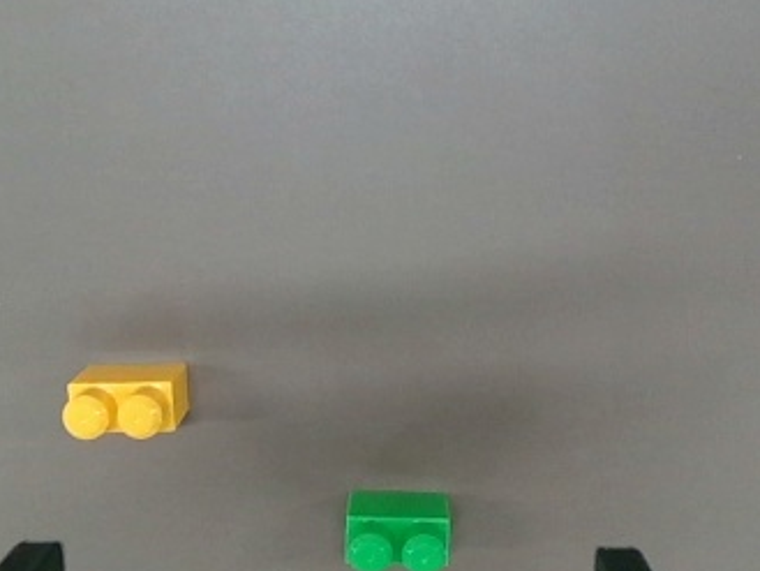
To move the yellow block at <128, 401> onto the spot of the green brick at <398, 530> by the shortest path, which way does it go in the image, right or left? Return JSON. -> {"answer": "right"}
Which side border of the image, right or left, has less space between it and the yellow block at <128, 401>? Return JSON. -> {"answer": "left"}
